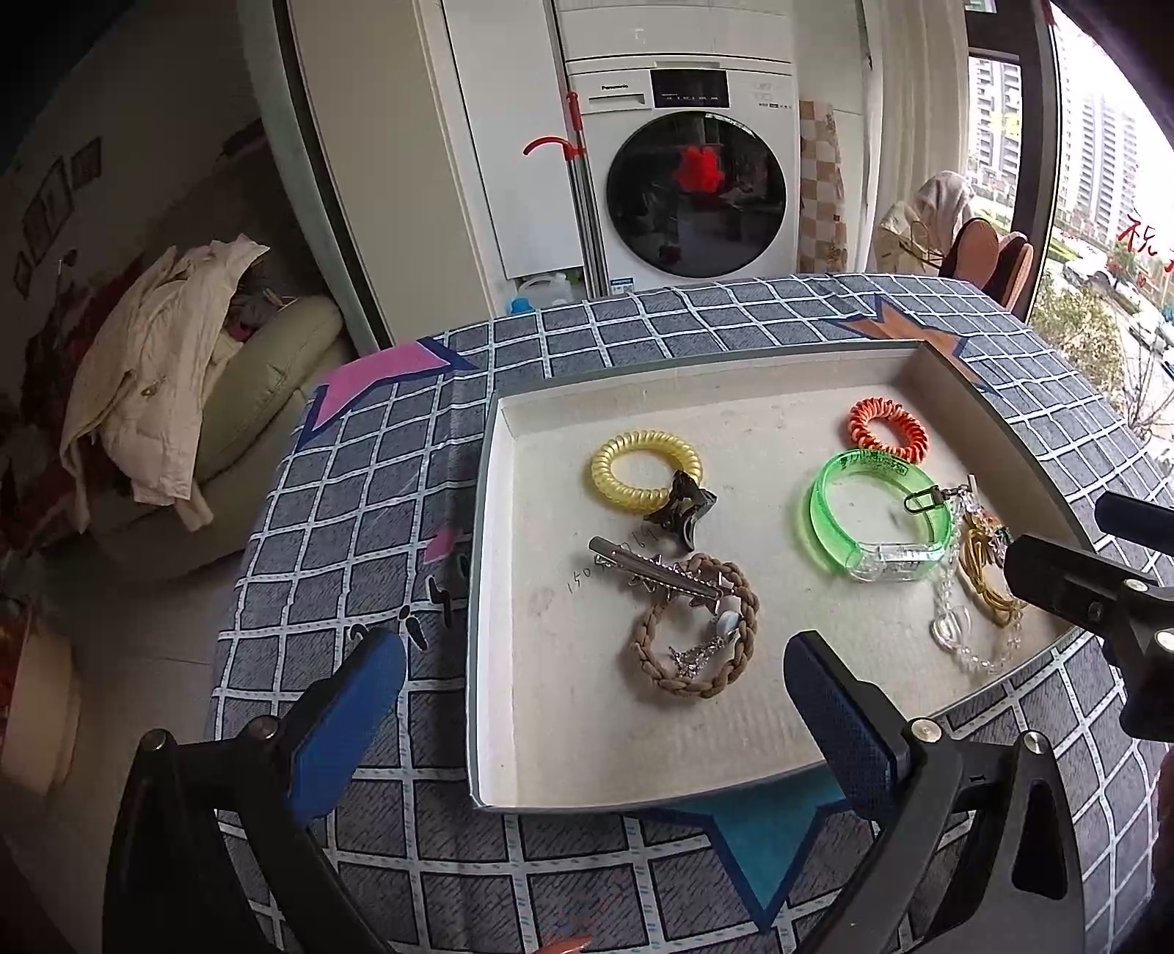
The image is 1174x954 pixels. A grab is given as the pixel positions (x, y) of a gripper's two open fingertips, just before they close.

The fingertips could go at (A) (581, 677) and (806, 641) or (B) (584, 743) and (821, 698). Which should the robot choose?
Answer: A

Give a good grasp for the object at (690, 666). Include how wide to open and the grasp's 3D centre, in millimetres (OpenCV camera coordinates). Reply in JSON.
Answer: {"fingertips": [[628, 529], [775, 660]], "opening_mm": 88, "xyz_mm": [43, 37, 182]}

